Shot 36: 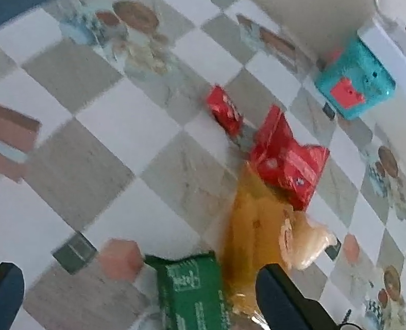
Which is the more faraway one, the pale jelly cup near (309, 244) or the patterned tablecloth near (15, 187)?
the pale jelly cup
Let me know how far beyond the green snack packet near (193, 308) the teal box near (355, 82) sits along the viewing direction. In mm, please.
161mm
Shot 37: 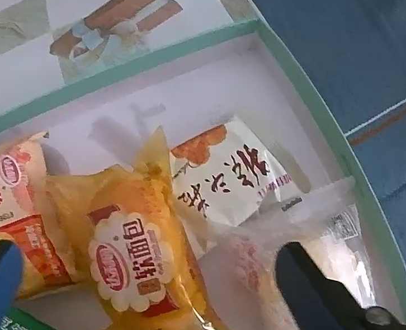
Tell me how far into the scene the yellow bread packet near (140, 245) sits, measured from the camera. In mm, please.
133mm
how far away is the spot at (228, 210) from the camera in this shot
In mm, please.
170mm
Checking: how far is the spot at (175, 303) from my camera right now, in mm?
130mm
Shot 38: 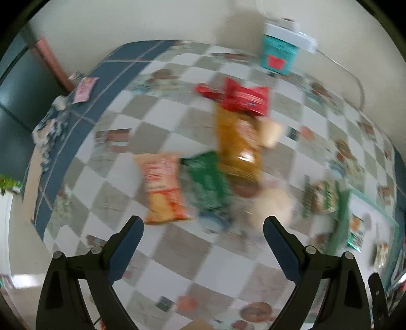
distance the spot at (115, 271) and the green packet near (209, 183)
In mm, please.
143mm
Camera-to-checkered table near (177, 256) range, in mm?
184mm
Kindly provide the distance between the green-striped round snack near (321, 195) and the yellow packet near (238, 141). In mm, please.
145mm
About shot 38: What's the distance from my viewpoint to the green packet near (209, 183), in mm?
187mm
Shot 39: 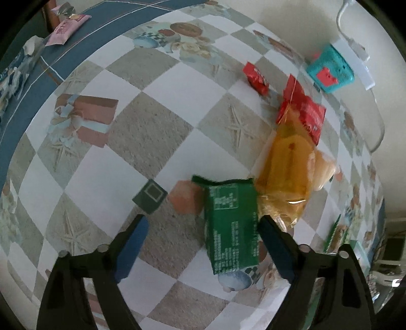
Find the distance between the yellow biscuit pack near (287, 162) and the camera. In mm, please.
121mm
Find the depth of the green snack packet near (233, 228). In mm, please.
104mm
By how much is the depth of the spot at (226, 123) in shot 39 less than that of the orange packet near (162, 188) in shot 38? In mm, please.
32mm
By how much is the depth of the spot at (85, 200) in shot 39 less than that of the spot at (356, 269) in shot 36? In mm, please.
194mm
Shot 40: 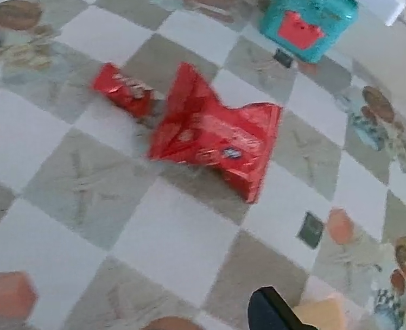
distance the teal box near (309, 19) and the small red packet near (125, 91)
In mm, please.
191mm
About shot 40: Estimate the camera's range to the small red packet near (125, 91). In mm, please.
218mm
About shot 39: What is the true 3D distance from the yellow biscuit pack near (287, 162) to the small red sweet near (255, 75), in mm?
105mm
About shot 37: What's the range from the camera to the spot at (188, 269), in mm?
142mm
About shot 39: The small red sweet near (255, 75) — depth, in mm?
142mm
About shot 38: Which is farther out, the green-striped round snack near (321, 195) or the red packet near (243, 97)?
the red packet
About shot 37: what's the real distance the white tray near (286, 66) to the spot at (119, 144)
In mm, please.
112mm
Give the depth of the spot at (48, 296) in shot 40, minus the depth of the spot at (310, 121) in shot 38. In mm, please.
-76mm
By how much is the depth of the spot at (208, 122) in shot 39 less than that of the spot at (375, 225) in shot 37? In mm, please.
29mm
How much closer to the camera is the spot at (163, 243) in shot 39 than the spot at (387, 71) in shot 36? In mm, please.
212mm
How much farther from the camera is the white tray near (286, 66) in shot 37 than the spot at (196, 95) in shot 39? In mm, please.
58mm
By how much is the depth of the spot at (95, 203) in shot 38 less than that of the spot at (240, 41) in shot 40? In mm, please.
98mm
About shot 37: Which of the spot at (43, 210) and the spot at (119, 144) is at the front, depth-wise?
the spot at (43, 210)
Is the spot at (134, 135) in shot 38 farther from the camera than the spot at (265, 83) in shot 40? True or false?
false
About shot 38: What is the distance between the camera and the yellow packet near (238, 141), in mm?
181mm
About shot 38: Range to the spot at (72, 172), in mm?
231mm
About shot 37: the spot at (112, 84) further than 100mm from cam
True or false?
true
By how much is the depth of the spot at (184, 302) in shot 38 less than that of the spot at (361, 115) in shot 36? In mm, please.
258mm
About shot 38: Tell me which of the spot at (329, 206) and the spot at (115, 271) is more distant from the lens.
the spot at (329, 206)
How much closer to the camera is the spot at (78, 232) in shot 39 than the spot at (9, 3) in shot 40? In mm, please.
145mm
